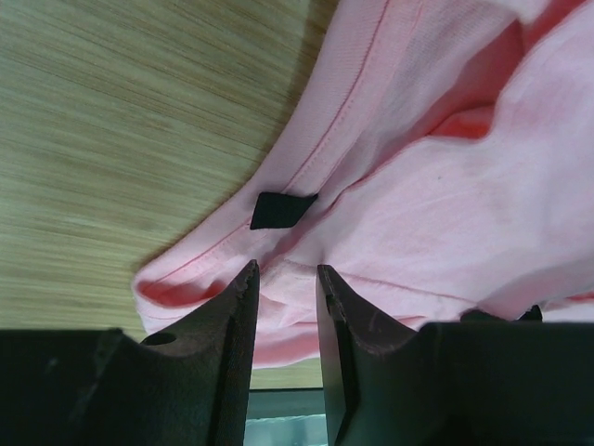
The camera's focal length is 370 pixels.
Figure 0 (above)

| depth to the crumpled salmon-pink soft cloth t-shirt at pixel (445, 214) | 140 millimeters |
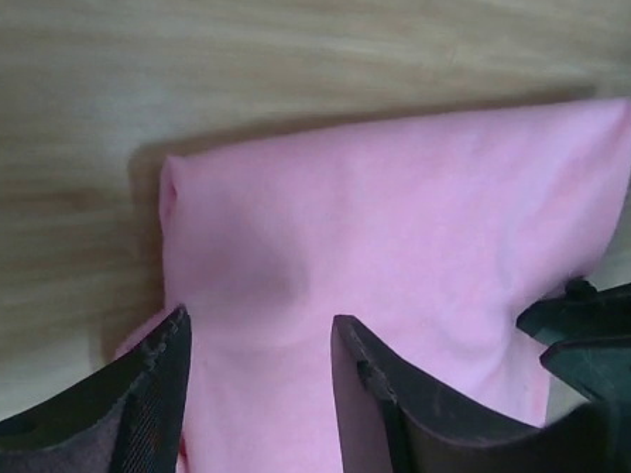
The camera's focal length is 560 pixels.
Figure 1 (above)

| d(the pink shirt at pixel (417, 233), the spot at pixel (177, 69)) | 102 millimeters |
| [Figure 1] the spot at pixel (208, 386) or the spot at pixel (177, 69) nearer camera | The spot at pixel (177, 69) |
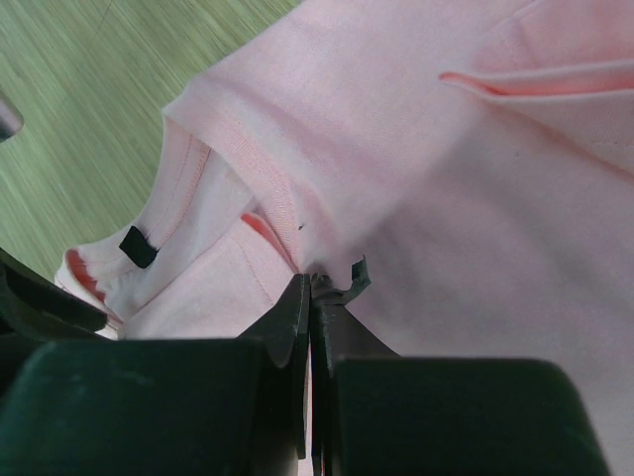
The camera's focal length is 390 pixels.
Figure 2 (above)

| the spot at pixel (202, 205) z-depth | 175 millimeters |
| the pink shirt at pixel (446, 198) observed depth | 124 millimeters |
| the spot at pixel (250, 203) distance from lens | 161 millimeters |
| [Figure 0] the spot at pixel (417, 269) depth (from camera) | 174 millimeters |
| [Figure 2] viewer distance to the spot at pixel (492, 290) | 120 millimeters |
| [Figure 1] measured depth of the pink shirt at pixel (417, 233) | 197 millimeters |
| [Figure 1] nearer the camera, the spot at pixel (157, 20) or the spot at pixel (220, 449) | The spot at pixel (157, 20) |
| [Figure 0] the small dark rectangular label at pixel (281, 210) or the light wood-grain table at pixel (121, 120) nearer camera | The light wood-grain table |
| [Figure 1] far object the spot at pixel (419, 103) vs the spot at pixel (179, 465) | The spot at pixel (419, 103) |
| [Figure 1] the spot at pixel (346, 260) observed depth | 176 millimeters |
